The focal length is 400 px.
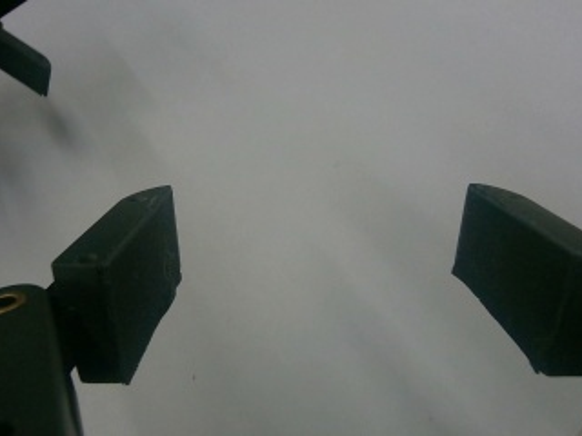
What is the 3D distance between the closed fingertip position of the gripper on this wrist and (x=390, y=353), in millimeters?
94

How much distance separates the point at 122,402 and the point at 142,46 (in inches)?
11.05

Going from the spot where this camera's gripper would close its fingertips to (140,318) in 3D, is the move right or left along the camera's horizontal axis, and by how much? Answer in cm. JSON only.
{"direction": "left", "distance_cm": 3.9}

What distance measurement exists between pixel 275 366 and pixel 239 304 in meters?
0.038

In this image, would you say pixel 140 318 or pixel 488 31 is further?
pixel 488 31

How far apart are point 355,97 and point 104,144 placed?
0.611ft

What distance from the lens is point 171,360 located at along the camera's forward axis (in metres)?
0.205

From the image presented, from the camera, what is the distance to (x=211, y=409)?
0.620ft

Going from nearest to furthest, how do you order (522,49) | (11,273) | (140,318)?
(140,318) < (522,49) < (11,273)

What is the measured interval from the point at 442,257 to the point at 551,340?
0.398 ft

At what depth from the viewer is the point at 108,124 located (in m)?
0.303

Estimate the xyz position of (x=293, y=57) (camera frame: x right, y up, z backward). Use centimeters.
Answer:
(0.2, 11.6, -28.3)

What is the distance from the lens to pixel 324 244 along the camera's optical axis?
0.212m

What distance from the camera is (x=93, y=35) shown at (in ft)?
1.198

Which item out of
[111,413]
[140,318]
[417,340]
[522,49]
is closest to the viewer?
[140,318]

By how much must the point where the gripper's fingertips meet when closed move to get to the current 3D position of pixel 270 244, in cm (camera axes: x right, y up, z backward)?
(-2.0, -0.8, -10.8)

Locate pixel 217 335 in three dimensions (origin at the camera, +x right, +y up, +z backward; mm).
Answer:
(-38, -61, -205)

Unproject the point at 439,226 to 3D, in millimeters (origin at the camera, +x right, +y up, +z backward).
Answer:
(75, -4, -201)

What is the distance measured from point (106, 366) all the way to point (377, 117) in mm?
210

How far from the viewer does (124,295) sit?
0.072 metres

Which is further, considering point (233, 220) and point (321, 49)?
point (321, 49)

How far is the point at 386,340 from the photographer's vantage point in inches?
7.19

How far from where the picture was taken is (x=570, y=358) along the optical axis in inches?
2.96

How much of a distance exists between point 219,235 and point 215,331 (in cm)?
5.6

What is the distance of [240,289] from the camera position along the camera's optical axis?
21.3cm

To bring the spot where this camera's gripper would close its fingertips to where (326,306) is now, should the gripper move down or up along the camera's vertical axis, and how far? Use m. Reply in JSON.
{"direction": "down", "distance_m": 0.037}

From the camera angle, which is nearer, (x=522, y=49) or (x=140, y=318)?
(x=140, y=318)
